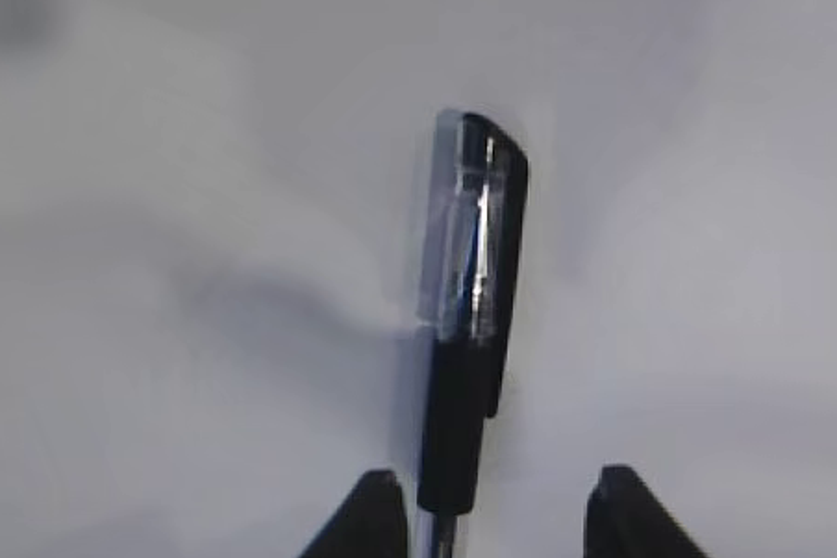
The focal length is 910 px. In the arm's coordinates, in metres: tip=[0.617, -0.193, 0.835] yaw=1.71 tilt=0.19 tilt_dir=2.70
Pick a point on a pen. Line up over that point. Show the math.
Pen: pixel (487, 195)
Where the gripper would land: (466, 394)
Error right in the picture ~ 0.005 m
Error up in the picture ~ 0.034 m
Picture right, in the arm's axes = (cos(yaw), sin(yaw)) = (cos(1.71), sin(1.71)) = (-0.139, 0.990)
Picture up, in the arm's axes = (-sin(yaw), cos(yaw)) = (-0.990, -0.139)
Move = error right * picture right + error up * picture up = 0.005 * (-0.139, 0.990) + 0.034 * (-0.990, -0.139) = (-0.034, 0.000) m
Goal = tip + move = (0.617, -0.193) + (-0.034, 0.000) = (0.583, -0.193) m
Distance to move = sqrt((-0.034)**2 + 0.000**2) = 0.034 m
Lined up to begin with (within 0.02 m)? 0.034 >= 0.02, so no
